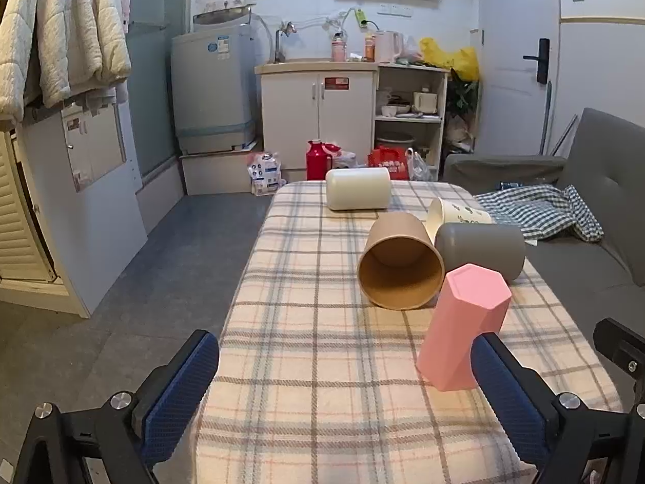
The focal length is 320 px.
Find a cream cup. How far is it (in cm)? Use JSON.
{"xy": [358, 189], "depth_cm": 50.7}
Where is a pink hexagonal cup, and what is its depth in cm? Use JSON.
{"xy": [461, 328], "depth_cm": 21.1}
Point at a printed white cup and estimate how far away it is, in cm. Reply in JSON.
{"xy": [455, 215], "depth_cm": 40.2}
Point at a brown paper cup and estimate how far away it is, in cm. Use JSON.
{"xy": [399, 261], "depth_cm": 39.1}
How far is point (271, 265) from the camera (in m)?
0.394
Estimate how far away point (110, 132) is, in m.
1.065
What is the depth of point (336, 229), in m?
0.484
